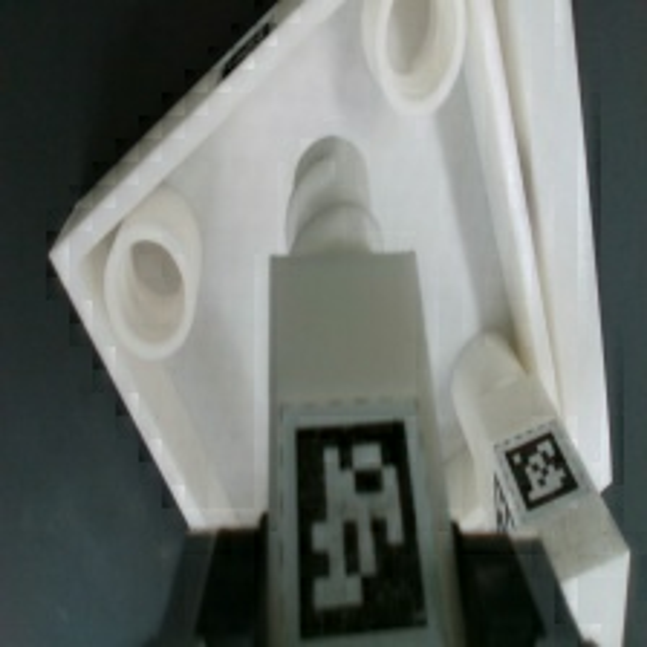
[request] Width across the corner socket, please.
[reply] About 34 mm.
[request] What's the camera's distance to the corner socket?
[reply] About 197 mm.
